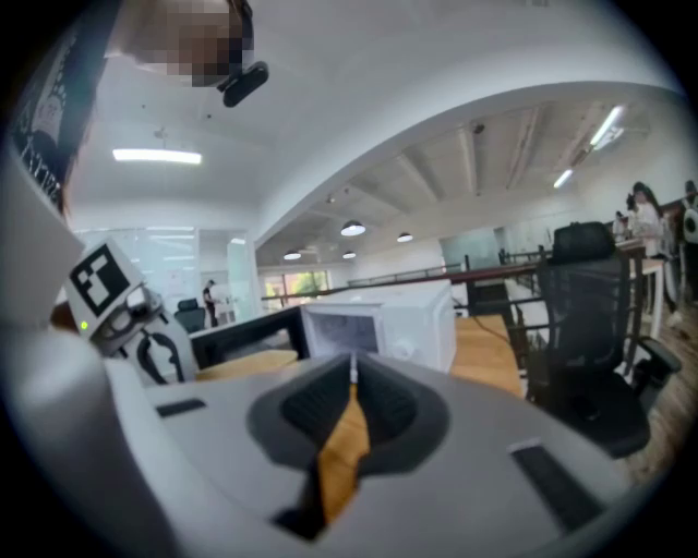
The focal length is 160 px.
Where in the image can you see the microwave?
(382, 322)

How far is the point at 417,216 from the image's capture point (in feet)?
18.027

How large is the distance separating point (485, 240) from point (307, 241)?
20.108ft

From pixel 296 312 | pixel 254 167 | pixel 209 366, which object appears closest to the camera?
pixel 209 366

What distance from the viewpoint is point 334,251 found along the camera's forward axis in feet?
20.420

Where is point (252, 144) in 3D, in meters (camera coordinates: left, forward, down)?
(1.707, 2.113, -2.233)

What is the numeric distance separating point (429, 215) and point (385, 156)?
474.2 cm

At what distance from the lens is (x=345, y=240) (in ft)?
20.607

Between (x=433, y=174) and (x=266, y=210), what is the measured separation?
4.327m

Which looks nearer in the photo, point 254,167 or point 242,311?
point 254,167

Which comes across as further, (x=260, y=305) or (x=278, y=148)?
(x=260, y=305)

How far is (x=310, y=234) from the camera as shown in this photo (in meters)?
5.924

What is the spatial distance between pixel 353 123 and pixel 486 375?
2.048 metres

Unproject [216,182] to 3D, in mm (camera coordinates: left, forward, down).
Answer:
(2682, 2443, -1825)

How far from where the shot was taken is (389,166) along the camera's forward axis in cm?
343.9

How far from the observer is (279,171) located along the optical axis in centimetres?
228.0

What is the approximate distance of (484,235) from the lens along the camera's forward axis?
14.438 feet

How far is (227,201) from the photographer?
261.0cm
